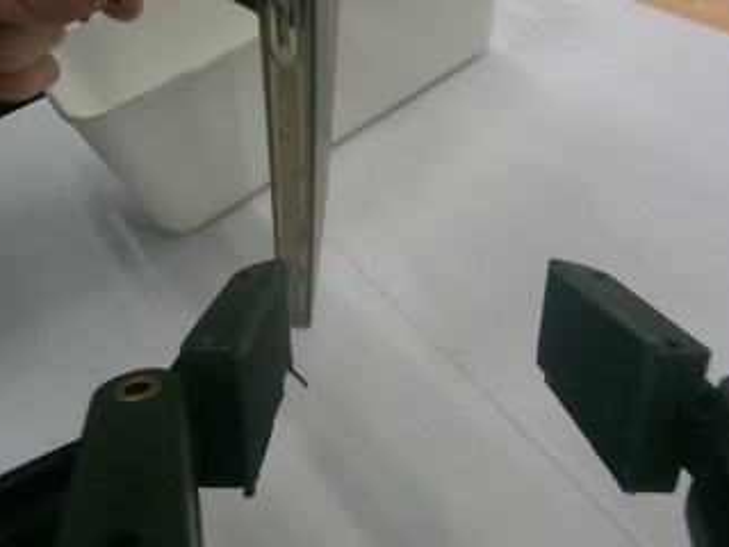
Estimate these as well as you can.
- I'd like the distance from the camera to the spot at pixel (399, 51). Report lengths in cm. Tell me briefly.
- About 30.1 cm from the camera.
- If I'm looking through this camera, how far away is the spot at pixel (668, 482) in cm? Answer in a sentence.
- It's 7.5 cm away.
- distance from camera to the spot at pixel (572, 74) in cm? Tell me briefly.
- Approximately 32.9 cm.
